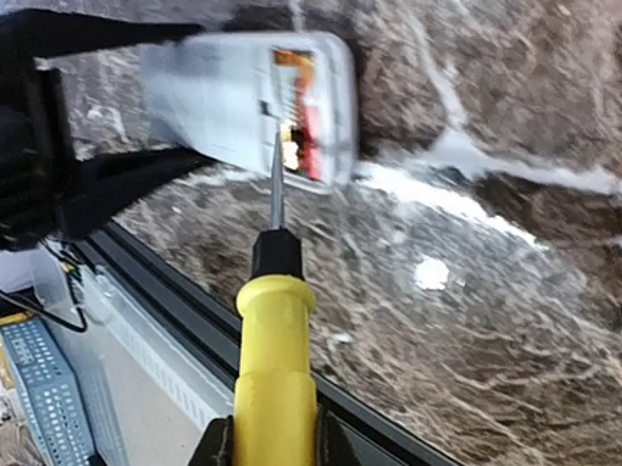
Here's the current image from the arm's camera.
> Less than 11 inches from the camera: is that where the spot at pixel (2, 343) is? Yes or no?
No
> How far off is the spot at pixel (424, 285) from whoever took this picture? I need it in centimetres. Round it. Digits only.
16
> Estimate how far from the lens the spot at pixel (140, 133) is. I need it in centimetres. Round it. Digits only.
29
